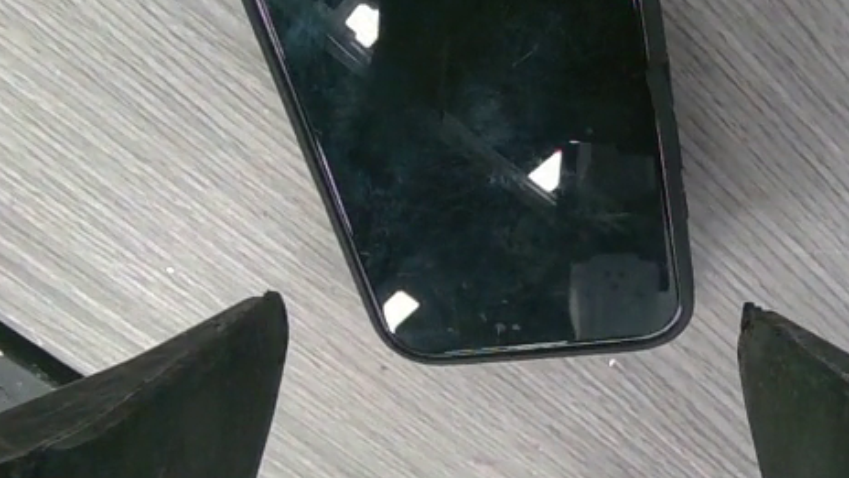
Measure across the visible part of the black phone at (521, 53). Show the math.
Real span: about 7.5 cm
Edges: (277, 85), (665, 35)
Span in pixels = sqrt((665 - 277)^2 + (85 - 35)^2) = 391 px
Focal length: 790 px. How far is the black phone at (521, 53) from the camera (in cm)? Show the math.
Distance from the camera = focal length * real span / span in pixels = 790 * 7.5 / 391 = 15.2 cm
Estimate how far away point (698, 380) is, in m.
0.201
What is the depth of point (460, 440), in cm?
22.6
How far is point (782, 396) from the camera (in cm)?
12.4
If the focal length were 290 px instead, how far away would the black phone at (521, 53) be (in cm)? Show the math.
Distance from the camera = focal length * real span / span in pixels = 290 * 7.5 / 391 = 5.6 cm
